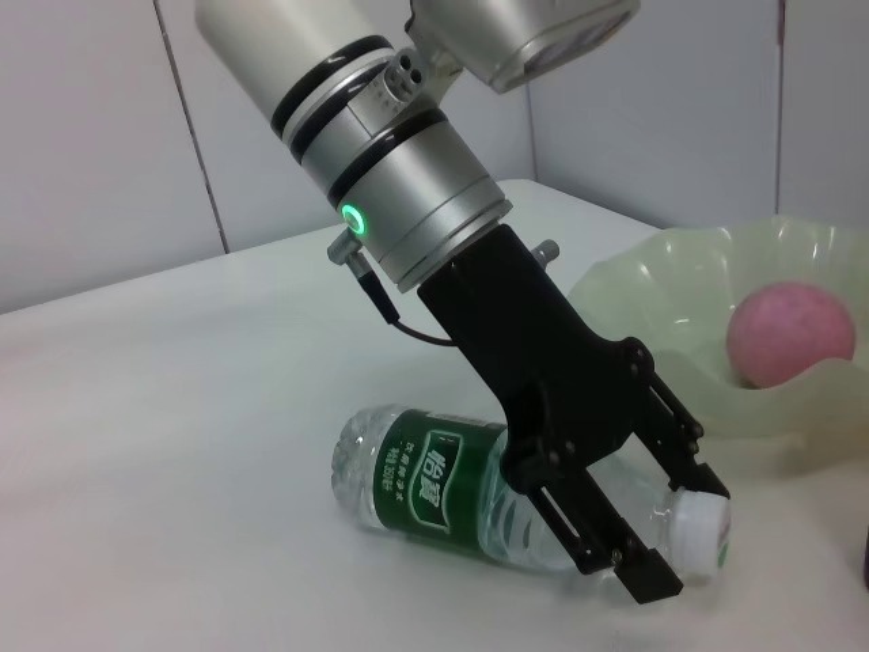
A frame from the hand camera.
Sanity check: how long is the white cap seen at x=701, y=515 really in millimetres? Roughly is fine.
About 32 mm.
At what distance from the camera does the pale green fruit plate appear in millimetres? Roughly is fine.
About 550 mm.
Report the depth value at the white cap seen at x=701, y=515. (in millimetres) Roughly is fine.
About 315 mm.
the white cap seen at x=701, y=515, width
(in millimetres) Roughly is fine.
About 22 mm.
